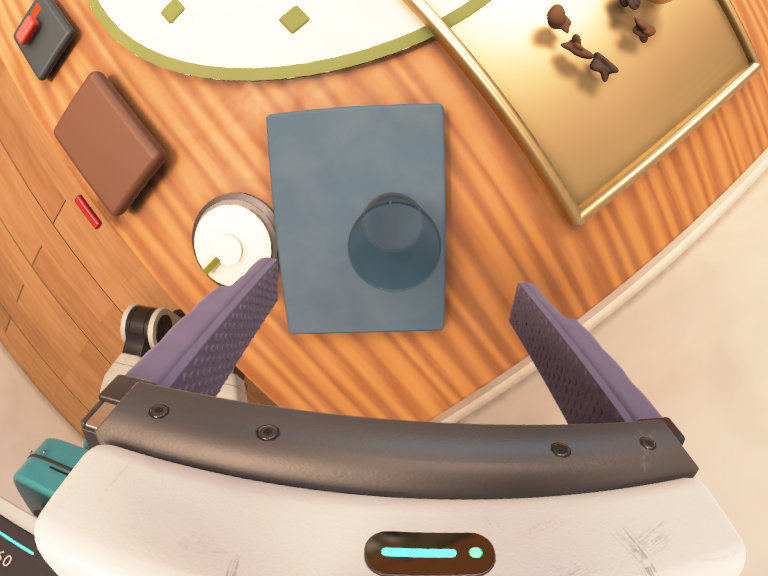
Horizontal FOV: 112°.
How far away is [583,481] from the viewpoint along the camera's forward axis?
6.2 cm

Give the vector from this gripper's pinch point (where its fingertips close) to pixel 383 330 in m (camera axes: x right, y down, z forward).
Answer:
(-0.008, 0.049, 0.257)

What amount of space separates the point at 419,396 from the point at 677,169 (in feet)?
1.58

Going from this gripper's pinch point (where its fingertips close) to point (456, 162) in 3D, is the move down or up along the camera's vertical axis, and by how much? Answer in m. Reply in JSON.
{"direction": "up", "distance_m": 0.143}

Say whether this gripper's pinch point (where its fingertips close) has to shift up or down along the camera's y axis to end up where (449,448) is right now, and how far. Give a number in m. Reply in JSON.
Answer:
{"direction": "down", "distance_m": 0.029}

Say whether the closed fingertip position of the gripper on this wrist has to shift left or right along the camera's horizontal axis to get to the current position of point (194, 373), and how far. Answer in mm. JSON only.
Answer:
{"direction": "left", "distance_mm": 64}

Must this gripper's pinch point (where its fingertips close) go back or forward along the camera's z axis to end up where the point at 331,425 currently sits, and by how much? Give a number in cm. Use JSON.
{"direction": "back", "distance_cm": 13.4}

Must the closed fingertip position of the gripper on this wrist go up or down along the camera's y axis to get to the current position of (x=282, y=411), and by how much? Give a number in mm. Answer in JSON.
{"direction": "down", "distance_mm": 24}

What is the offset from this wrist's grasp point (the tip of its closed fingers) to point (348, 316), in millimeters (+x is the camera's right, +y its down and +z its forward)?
(-49, 32, 251)

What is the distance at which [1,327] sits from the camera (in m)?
1.38

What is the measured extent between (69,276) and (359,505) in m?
1.79

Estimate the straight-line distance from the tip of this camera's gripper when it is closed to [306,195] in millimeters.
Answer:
243

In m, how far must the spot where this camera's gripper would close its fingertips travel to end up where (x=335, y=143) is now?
0.24

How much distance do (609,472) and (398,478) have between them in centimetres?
4.3

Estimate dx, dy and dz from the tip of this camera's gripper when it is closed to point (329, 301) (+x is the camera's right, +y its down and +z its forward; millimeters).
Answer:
(-70, 14, 244)

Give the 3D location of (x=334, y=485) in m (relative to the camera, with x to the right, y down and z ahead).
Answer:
(-0.008, 0.033, 0.060)

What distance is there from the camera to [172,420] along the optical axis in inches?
2.65

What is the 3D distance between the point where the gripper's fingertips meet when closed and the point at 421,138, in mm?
240

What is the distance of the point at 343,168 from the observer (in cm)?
40.0

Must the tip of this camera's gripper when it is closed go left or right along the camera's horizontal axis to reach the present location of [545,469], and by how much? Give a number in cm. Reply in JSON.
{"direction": "right", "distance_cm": 2.4}
